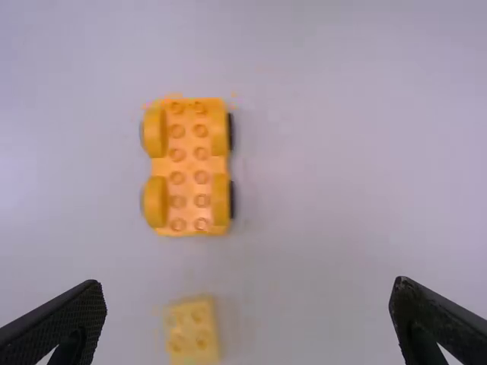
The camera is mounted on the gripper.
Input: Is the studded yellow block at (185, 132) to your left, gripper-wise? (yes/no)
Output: Yes
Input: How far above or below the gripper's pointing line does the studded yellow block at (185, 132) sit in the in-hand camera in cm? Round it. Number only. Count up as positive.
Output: 2
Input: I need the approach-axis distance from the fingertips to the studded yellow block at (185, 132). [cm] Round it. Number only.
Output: 12
